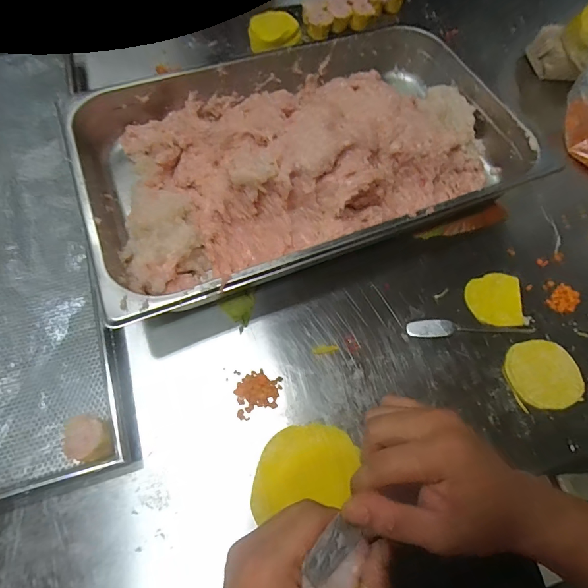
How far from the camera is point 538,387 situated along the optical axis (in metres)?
0.389

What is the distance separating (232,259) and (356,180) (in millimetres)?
158

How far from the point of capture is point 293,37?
1.985 feet

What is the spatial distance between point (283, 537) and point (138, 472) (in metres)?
0.202

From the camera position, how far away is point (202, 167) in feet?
1.510

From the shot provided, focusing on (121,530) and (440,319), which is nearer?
(121,530)

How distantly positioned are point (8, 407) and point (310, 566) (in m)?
0.329

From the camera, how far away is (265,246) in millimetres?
434

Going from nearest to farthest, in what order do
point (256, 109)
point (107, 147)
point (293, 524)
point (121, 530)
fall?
point (293, 524) < point (121, 530) < point (256, 109) < point (107, 147)

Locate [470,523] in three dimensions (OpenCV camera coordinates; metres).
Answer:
(0.103, 0.134, 0.223)

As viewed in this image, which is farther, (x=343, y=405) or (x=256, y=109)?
(x=256, y=109)

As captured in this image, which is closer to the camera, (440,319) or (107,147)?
(440,319)

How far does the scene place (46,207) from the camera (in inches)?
18.03

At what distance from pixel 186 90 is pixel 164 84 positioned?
0.029 meters

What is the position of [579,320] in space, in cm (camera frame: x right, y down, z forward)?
(31.9, 2.9, 42.4)

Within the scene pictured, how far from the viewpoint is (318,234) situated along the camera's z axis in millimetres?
411

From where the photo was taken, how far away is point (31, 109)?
0.521 m

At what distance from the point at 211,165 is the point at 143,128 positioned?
121 mm

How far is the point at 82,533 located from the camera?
32.6cm

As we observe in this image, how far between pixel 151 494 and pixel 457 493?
10.68 inches

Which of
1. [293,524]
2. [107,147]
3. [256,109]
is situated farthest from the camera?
[107,147]

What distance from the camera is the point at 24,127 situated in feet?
1.670

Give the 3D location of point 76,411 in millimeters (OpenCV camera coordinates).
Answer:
(-206, 111, 359)
